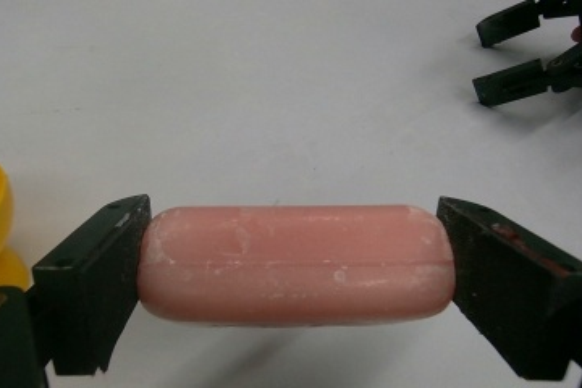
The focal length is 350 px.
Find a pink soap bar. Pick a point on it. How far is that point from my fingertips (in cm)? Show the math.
Where the fingertips would meet: at (287, 217), depth ≈ 11.4 cm
Pink soap bar: at (316, 264), depth ≈ 7.8 cm
Forward = object depth - fingertip depth = 7.8 - 11.4 = -3.6 cm
Right of the fingertips ≈ 0.4 cm
Down from the fingertips ≈ 0.8 cm
Straight-line distance = √(forward² + right² + down²) = √((-3.6)² + 0.4² + 0.8²) = 3.7 cm
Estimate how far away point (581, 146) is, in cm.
23.9
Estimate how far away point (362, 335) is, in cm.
16.3
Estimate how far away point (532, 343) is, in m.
0.066
